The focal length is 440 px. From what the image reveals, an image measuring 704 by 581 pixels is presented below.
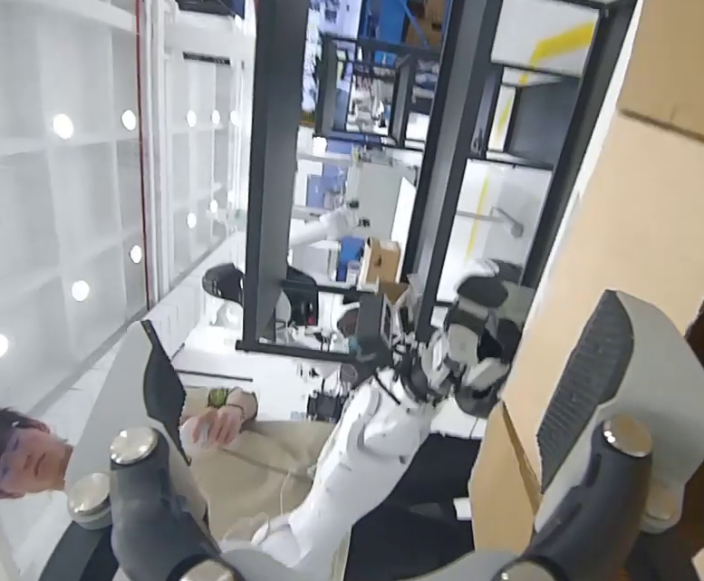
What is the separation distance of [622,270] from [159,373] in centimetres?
21.4

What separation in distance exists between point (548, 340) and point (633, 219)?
10.7 cm

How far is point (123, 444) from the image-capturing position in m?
0.082

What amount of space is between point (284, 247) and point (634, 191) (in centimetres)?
86.6

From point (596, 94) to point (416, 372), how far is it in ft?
2.573

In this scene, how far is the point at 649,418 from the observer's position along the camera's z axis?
0.239 feet

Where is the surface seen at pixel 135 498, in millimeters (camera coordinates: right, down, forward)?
(-35, 34, 74)

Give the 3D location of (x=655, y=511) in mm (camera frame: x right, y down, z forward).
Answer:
(53, 39, 72)

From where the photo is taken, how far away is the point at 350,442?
587 millimetres

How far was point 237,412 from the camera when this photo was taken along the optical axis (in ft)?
3.087

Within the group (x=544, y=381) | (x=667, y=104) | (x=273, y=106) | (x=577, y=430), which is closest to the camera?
(x=577, y=430)

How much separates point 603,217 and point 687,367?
0.603ft

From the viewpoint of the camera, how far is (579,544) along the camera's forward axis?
6.1 centimetres

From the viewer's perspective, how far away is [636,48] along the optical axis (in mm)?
201

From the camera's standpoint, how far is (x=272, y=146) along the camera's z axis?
0.776 metres

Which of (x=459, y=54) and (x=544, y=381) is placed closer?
(x=544, y=381)

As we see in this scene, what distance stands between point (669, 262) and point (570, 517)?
165 millimetres

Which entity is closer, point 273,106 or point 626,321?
point 626,321

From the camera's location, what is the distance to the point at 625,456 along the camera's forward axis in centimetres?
6.8

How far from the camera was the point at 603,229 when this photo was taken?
0.764 feet

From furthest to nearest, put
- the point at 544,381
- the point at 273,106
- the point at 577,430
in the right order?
the point at 273,106 > the point at 544,381 > the point at 577,430

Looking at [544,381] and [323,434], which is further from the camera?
[323,434]

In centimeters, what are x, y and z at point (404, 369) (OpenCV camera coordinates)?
(5.9, 9.7, 52.0)
